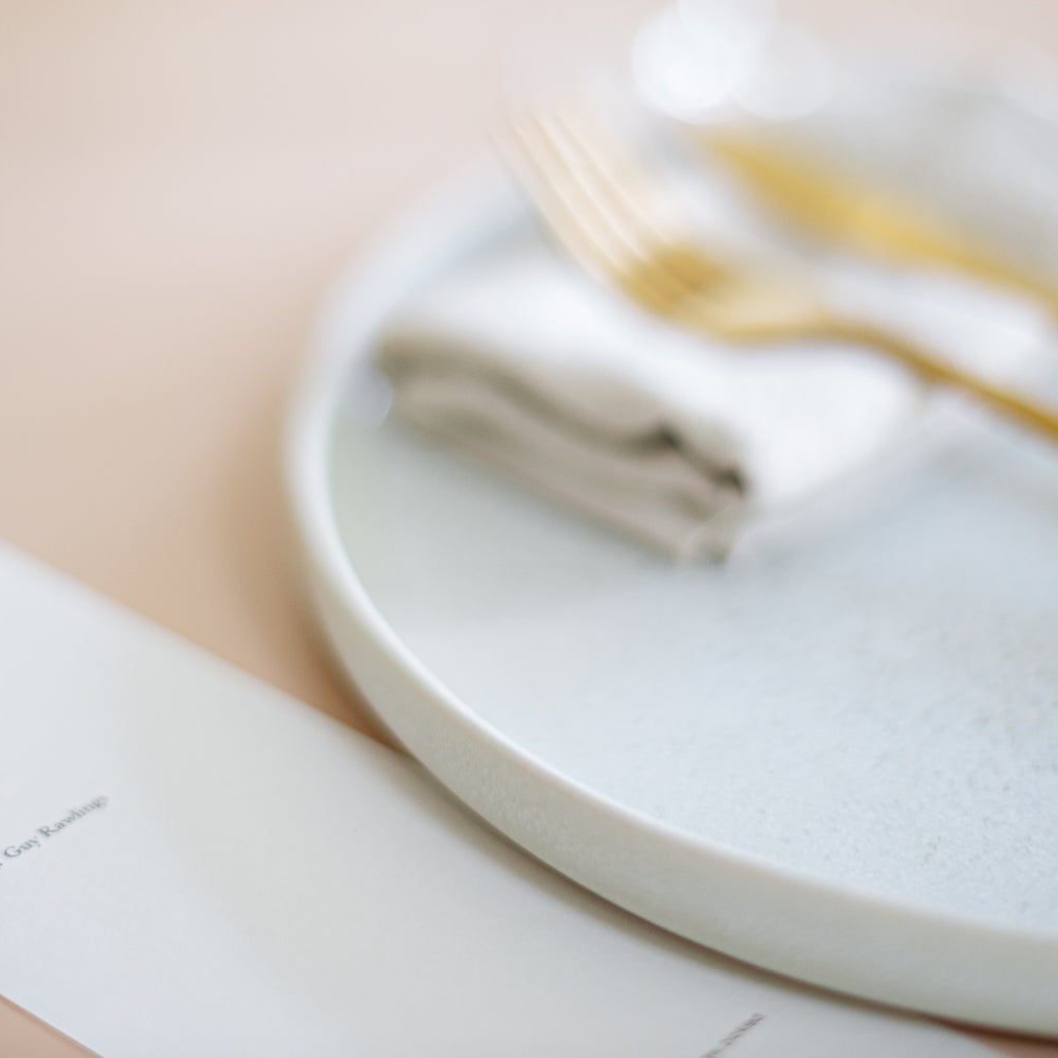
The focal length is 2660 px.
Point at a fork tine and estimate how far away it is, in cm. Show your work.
Position in the image: (626, 212)
Opposite edges: (561, 116), (687, 304)
Size in the image = √((687 − 561)² + (304 − 116)²) = 226 px
Physical size ≈ 4.5 cm
Depth = focal length × physical size ÷ size in the image = 2660 × 4.5 ÷ 226 = 53.0 cm
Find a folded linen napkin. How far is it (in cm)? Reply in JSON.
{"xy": [801, 404], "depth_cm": 46.6}
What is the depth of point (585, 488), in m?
0.469
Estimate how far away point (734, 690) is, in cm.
43.1
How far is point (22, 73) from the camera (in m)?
0.646
